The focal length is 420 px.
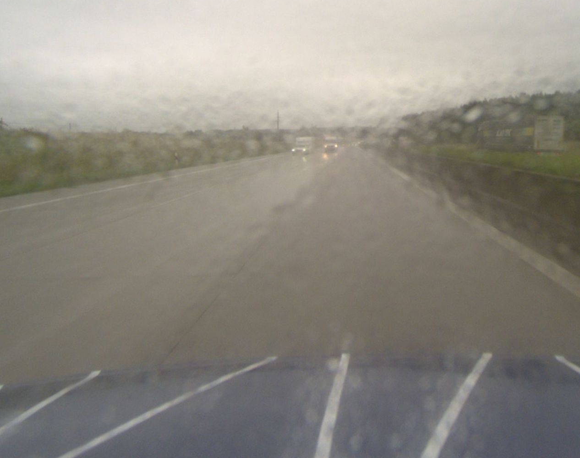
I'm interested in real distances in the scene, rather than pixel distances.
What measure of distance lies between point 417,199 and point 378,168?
12.2 meters

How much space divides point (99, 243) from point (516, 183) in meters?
7.48

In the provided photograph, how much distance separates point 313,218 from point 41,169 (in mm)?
19173

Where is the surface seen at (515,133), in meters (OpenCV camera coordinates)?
(21.26, -8.77, 35.83)

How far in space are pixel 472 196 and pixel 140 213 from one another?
821cm

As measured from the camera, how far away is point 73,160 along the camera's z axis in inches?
1039

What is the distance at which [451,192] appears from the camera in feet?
37.6

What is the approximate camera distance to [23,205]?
13.6 meters

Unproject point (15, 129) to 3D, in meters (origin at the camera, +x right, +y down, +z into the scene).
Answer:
(-16.57, -6.33, 27.43)

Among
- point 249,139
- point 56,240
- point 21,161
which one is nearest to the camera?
point 56,240

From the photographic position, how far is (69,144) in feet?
93.0

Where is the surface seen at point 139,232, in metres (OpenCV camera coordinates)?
(-2.87, -0.02, 8.89)

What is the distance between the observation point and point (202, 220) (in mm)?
9653

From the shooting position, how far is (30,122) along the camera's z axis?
1061 inches

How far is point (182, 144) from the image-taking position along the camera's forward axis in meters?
43.8

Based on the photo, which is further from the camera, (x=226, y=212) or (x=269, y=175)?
(x=269, y=175)

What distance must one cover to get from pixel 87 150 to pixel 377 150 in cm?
2879

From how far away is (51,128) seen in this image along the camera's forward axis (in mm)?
28790

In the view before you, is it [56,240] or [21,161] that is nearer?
[56,240]

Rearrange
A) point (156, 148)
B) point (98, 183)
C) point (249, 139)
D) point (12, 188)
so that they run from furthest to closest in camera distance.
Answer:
point (249, 139) → point (156, 148) → point (98, 183) → point (12, 188)

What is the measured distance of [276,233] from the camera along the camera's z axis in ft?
26.1

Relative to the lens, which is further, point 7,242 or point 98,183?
point 98,183

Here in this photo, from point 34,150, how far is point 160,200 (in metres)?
15.8
